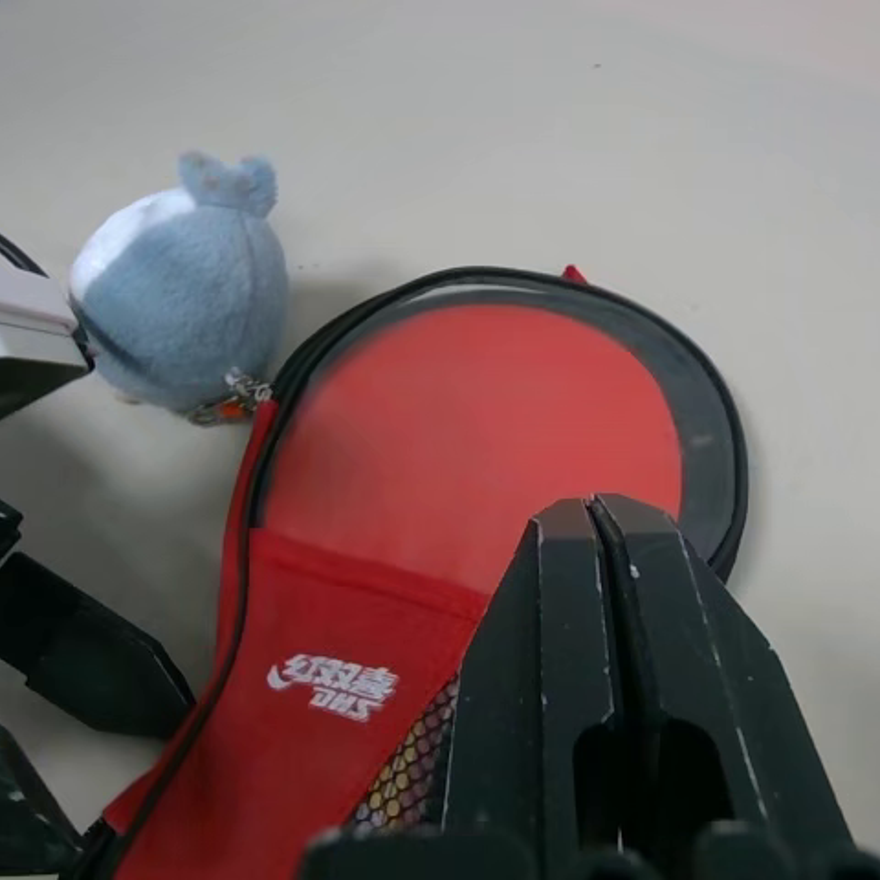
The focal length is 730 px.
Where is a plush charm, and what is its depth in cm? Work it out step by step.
Position in the image: (180, 285)
Edge pixels: (167, 191), (194, 409)
Span in the image = √((194 - 167)² + (409 - 191)²) = 220 px
Actual span ≈ 7.6 cm
Distance from the camera = focal length · actual span / span in the image = 730 · 7.6 / 220 = 25.2 cm
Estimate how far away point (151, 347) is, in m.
0.24
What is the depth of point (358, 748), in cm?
18.8
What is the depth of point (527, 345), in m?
0.28
